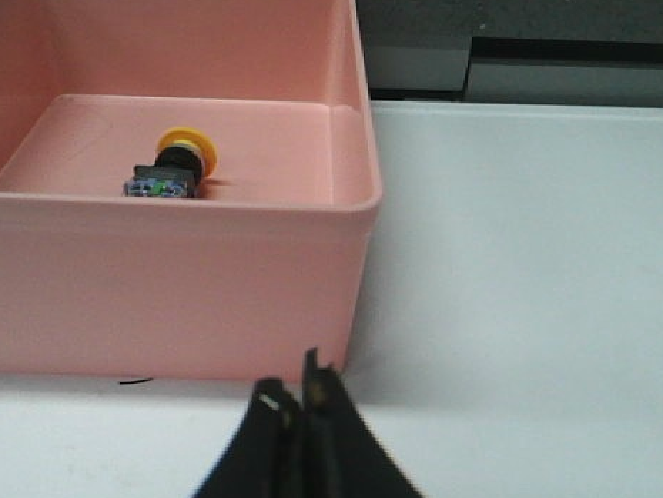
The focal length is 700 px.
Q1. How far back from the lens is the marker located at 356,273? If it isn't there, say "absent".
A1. absent

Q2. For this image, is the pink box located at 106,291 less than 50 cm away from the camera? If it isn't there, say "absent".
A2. Yes.

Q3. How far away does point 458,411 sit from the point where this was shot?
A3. Maybe 31.4 cm.

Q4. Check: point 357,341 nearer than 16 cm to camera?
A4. No.

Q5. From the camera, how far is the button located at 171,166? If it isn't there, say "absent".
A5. The depth is 40.9 cm.

